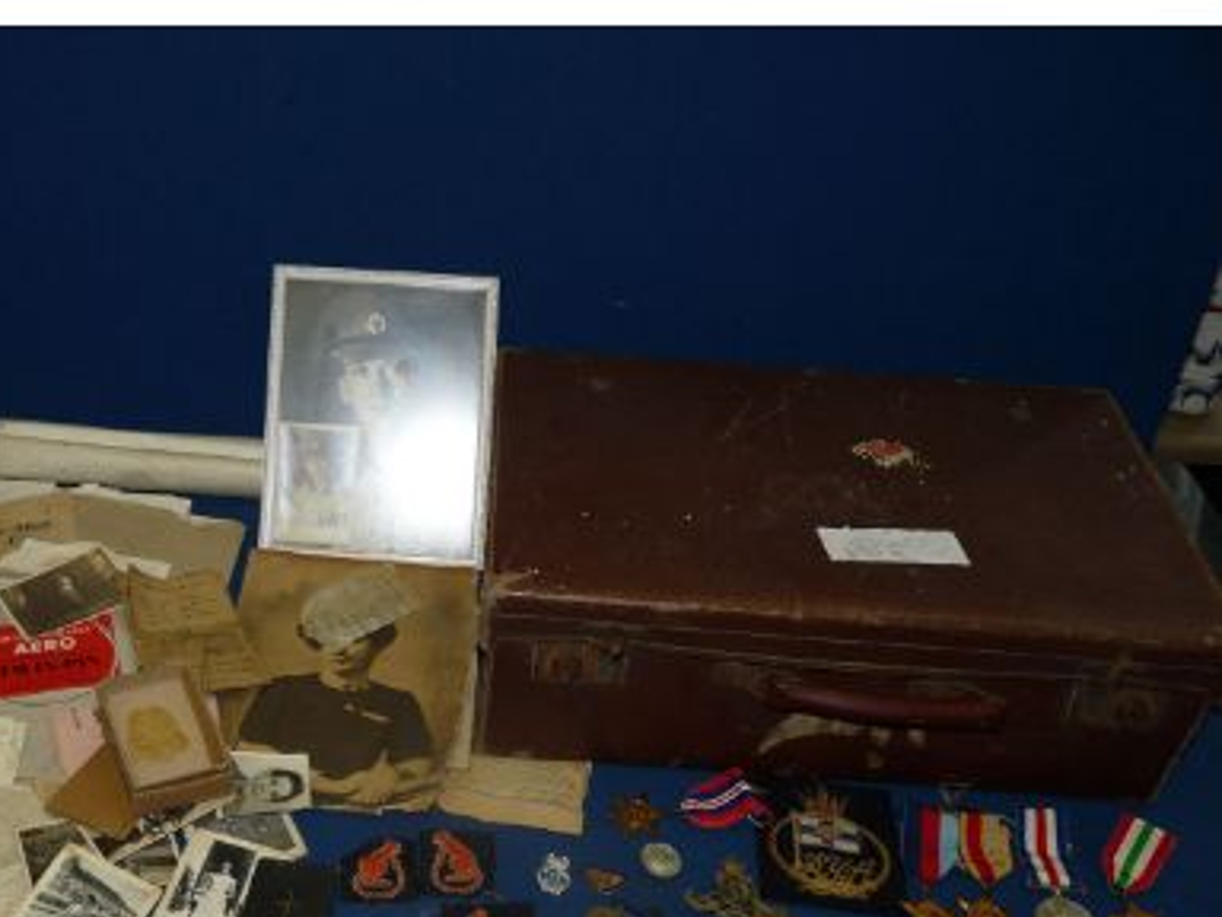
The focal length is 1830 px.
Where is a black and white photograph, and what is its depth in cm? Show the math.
Pixel: (380, 412)
Edge pixels: (377, 555), (386, 272)
Size in pixels = √((386 − 377)² + (555 − 272)²) = 283 px
True size ≈ 19.7 cm
Depth = focal length × true size ÷ size in pixels = 1830 × 19.7 ÷ 283 = 127.4 cm
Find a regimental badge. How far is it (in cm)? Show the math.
Pixel: (835, 854)
Edge pixels: (762, 845), (898, 861)
Size in pixels = √((898 − 762)² + (861 − 845)²) = 137 px
True size ≈ 8.7 cm
Depth = focal length × true size ÷ size in pixels = 1830 × 8.7 ÷ 137 = 116.2 cm
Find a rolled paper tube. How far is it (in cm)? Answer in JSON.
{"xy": [125, 456], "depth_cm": 136.0}
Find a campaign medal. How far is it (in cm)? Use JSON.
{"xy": [1137, 877], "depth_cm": 115.9}
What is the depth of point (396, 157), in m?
1.257
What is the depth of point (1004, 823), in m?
1.187
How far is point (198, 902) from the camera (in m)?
1.112
